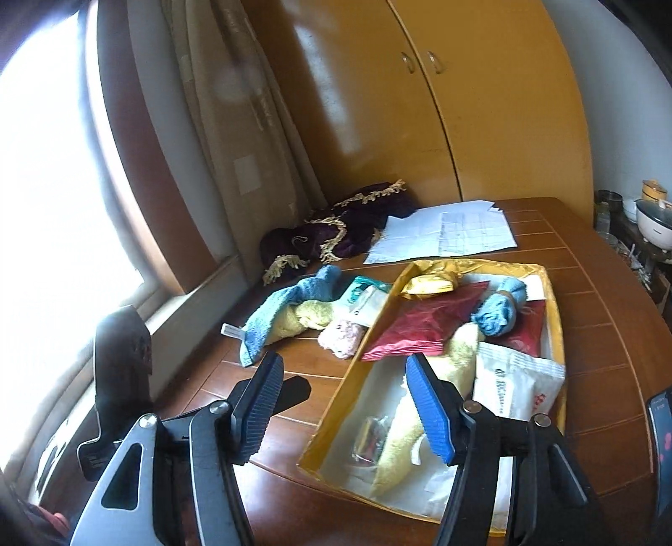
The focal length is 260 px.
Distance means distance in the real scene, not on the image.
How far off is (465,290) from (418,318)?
81 millimetres

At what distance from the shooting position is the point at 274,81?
55.9 centimetres

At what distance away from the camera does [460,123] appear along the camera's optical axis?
490 millimetres

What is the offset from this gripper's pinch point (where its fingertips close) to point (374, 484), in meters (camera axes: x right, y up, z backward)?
(0.023, -0.105, -0.017)

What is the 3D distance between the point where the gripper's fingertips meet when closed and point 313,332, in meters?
0.243

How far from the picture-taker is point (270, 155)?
56.7cm

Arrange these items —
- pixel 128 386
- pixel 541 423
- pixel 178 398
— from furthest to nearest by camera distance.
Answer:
pixel 178 398, pixel 128 386, pixel 541 423

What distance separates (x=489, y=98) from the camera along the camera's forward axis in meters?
0.416

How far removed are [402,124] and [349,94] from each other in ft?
0.552

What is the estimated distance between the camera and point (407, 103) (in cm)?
51.9

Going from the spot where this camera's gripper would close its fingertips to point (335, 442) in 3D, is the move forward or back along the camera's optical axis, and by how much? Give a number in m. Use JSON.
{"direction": "forward", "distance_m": 0.061}

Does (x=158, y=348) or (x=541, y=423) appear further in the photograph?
(x=158, y=348)

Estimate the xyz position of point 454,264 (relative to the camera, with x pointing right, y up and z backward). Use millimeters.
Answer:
(148, 31, -314)

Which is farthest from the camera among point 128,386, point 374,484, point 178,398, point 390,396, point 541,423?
point 178,398

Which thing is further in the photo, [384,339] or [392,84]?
[392,84]

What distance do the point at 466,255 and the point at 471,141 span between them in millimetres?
348

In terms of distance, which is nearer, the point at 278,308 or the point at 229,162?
the point at 278,308

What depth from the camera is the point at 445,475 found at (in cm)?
14.1

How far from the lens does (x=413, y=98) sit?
1.658ft

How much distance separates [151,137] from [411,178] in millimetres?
646

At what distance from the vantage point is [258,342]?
348mm

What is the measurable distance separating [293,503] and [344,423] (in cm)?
9.0

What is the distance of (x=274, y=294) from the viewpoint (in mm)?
376

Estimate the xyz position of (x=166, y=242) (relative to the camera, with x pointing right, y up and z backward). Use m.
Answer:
(-0.337, 0.088, -0.413)

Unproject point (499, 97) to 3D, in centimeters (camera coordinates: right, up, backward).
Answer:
(38.1, 45.9, -40.3)

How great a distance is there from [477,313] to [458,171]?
499 mm

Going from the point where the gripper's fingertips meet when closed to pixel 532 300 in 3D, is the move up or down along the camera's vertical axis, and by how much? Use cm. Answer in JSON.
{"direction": "up", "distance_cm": 2.4}
